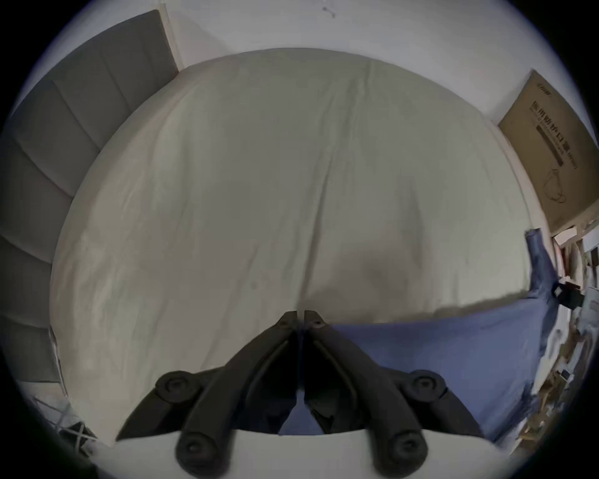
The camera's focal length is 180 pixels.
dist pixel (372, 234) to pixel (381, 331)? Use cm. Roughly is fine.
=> 8 cm
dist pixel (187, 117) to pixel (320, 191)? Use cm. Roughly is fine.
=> 26 cm
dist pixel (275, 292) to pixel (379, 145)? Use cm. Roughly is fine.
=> 19 cm
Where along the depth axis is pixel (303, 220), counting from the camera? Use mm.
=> 141 mm
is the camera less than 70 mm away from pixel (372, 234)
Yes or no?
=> no
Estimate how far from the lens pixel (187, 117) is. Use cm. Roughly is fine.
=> 20 cm
